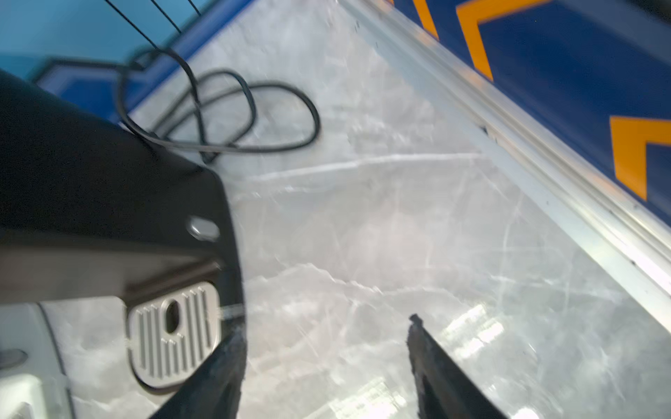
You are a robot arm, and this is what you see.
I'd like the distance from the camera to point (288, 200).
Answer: About 243 mm
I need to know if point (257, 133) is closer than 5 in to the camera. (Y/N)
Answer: N
